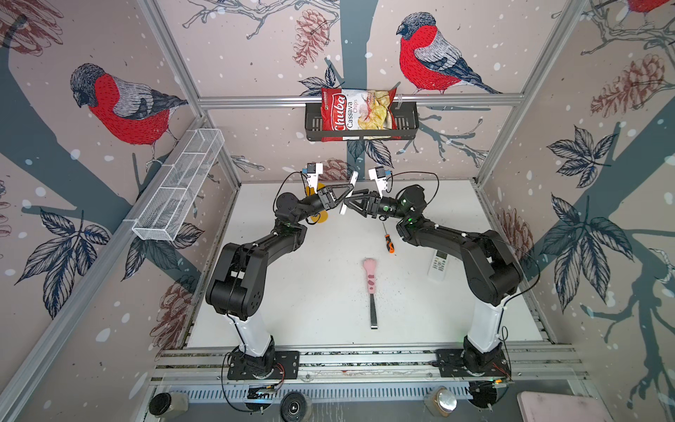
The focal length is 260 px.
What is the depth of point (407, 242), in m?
0.76
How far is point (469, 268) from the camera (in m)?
0.53
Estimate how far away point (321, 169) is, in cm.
74.2
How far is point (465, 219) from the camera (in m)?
1.09
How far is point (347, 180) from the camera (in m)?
1.27
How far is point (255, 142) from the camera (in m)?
1.11
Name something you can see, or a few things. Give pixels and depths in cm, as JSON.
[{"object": "white battery cover", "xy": [362, 255], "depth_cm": 98.3}]
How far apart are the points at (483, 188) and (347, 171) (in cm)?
68.3
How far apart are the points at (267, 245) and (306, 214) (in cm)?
19.2
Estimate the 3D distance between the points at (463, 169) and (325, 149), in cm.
66.3
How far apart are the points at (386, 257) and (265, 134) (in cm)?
71.5
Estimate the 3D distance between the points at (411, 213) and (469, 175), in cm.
74.1
